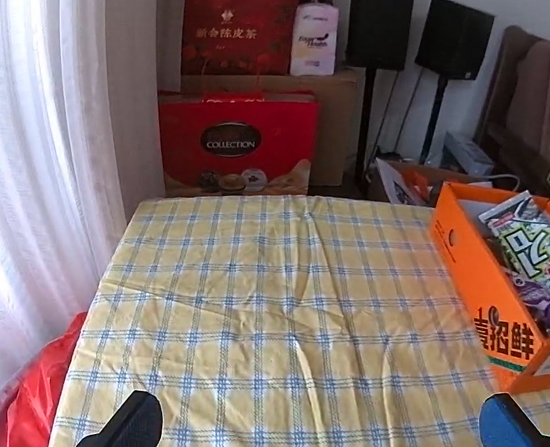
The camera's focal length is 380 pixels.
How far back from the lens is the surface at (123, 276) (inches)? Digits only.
15.1
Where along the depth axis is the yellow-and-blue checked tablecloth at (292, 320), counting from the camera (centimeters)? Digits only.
33.8
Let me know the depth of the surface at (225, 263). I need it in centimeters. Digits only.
40.0
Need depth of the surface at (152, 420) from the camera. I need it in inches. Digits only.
3.6
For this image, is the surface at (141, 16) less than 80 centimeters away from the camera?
Yes.
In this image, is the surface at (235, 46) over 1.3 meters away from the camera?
No.
